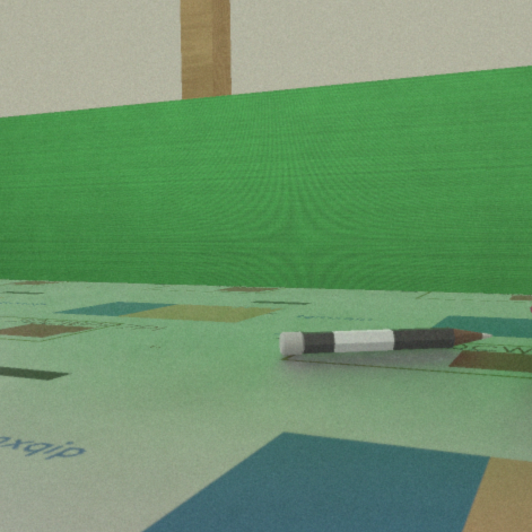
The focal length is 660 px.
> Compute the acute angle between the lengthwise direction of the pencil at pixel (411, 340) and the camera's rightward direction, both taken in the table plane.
Roughly 7°.
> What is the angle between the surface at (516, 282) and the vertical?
Roughly 0°.
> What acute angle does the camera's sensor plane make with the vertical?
Roughly 3°.
